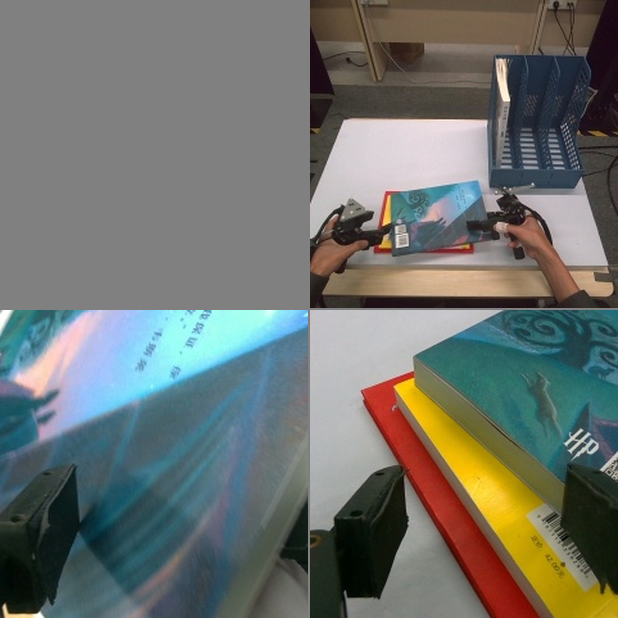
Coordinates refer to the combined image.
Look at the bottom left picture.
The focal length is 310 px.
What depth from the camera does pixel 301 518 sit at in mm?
78

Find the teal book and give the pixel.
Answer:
(168, 435)

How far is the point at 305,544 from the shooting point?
7.7 centimetres

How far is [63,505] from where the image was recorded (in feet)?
0.275

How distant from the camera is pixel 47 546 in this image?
73 millimetres

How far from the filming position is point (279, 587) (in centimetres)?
10.4

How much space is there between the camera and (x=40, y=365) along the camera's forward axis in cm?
18.4
